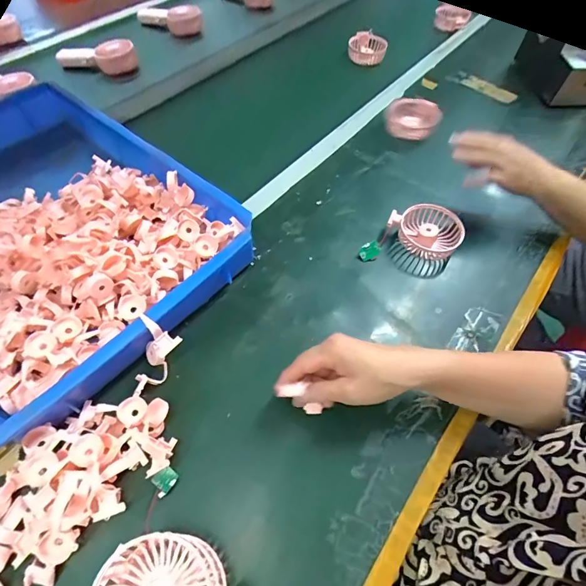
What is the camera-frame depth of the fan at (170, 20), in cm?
93.6
